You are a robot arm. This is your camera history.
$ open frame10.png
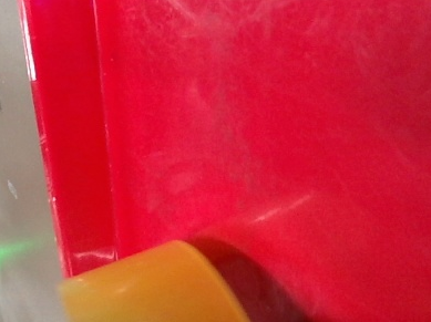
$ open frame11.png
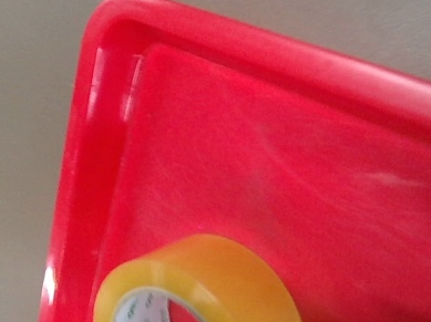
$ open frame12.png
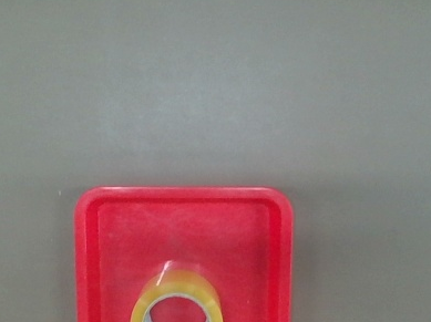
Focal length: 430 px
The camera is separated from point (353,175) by 0.550 meters.
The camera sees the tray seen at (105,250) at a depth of 0.541 meters.
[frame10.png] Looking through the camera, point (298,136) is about 0.124 meters away.
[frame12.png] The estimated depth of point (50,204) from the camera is 0.537 meters.
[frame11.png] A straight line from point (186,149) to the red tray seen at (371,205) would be 0.106 meters long.
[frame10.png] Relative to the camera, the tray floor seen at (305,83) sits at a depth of 0.118 meters.
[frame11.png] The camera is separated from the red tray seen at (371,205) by 0.195 meters.
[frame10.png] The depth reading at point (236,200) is 0.154 meters.
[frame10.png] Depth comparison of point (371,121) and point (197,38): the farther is point (197,38).
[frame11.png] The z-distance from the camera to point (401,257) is 0.191 meters.
